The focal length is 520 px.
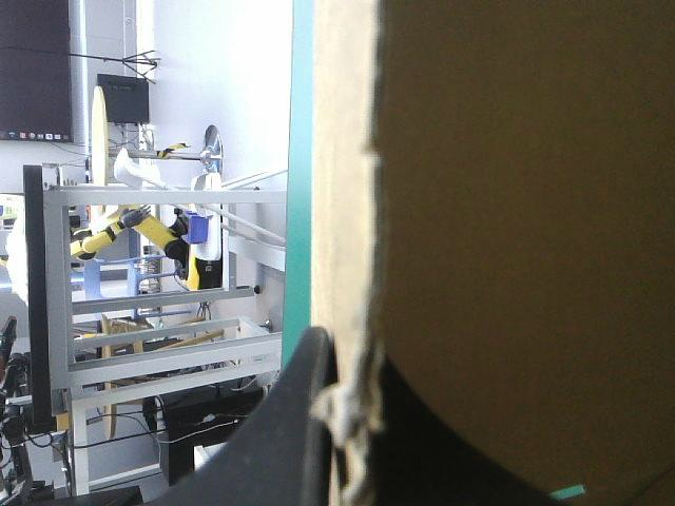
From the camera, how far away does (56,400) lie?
3.493 feet

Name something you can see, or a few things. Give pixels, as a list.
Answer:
- box [506, 212]

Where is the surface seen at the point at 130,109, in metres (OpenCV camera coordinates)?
(-1.181, -0.686, 3.052)

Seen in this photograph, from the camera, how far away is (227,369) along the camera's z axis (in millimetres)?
1418

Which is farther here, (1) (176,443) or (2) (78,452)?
(1) (176,443)

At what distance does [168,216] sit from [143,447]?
3.055 feet

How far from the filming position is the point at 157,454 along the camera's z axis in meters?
1.420

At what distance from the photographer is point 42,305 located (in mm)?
1052

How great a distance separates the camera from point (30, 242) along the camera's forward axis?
1.053m

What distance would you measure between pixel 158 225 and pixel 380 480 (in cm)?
204.4

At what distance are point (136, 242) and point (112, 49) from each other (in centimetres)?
145.1

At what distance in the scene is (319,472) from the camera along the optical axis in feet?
0.214

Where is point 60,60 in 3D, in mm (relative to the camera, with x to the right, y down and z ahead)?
(-1549, -947, 2994)

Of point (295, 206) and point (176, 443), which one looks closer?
point (295, 206)

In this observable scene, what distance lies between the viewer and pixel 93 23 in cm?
306.2

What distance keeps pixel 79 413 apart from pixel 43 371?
0.122 m

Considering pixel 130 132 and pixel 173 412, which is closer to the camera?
pixel 173 412

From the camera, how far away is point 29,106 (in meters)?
2.913
